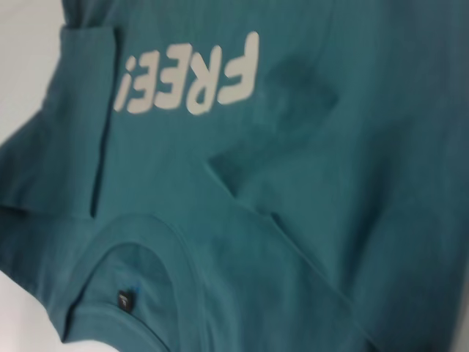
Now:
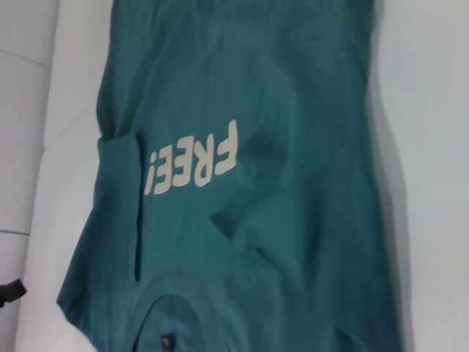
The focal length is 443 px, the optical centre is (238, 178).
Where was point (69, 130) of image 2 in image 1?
[23, 12]
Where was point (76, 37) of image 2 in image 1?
out of view
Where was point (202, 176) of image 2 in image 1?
[199, 101]
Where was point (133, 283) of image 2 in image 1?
[87, 218]
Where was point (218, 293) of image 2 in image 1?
[204, 258]
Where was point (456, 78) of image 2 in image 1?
out of view
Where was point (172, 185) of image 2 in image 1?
[154, 106]
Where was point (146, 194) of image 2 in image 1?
[115, 110]
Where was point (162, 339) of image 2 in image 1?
[119, 295]
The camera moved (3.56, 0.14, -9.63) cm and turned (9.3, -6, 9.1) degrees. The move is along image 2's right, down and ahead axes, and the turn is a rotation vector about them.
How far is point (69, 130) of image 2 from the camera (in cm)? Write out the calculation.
Match in image 1: (23, 12)
Lens distortion: small
Corrected for the turn = (23, 12) rotated by (-9.3, 6, -9.1) degrees = (69, 124)
Parallax in y = 124 - 130 = -6 px, too small to triangulate
Depth by eye ~ 85.0 cm
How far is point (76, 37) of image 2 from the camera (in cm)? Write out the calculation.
Match in image 1: out of view, so can't triangulate
Depth by eye ~ 92.4 cm
